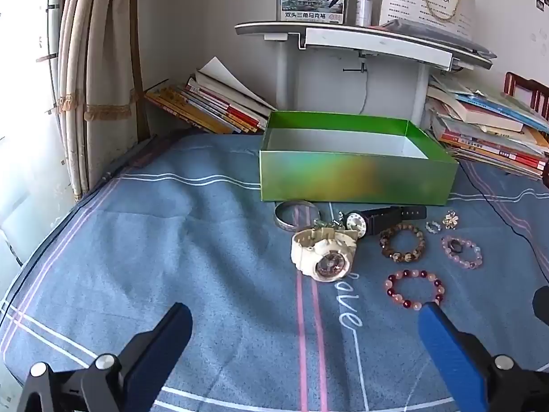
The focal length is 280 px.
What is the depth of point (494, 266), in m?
0.28
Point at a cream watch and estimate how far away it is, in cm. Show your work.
Pixel: (322, 253)
Endpoints: (291, 250), (353, 258)
Size in the image = sqrt((353 - 291)^2 + (258 - 250)^2) = 63 px
Real size: about 5.7 cm
Depth = focal length * real size / size in the image = 280 * 5.7 / 63 = 25.3 cm
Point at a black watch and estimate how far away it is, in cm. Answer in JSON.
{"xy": [374, 221], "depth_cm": 29.7}
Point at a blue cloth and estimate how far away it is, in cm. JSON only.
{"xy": [297, 375], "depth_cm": 18.3}
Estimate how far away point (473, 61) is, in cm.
36.0
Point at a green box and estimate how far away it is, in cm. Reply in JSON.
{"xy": [312, 156], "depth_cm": 32.7}
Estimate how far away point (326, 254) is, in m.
0.24
